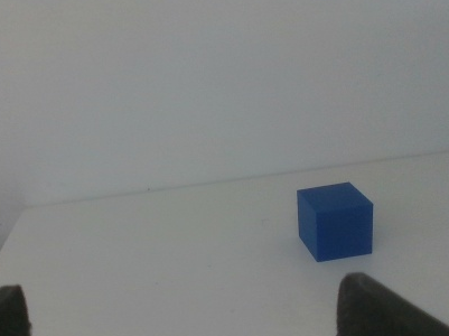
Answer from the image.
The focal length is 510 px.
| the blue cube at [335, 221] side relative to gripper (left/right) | right |
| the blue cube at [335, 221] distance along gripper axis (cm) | 28.5 |
